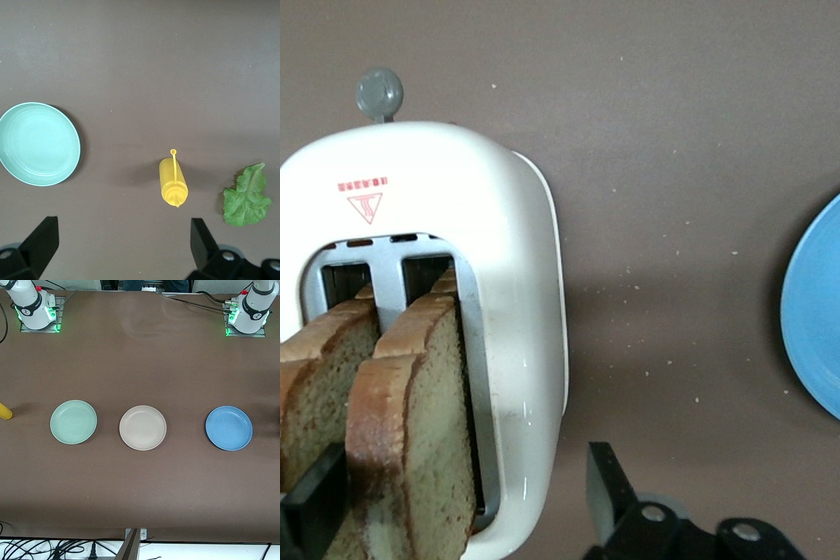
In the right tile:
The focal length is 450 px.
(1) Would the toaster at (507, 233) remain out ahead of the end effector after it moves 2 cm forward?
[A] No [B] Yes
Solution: [B]
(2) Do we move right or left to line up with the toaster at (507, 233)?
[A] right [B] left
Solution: [A]
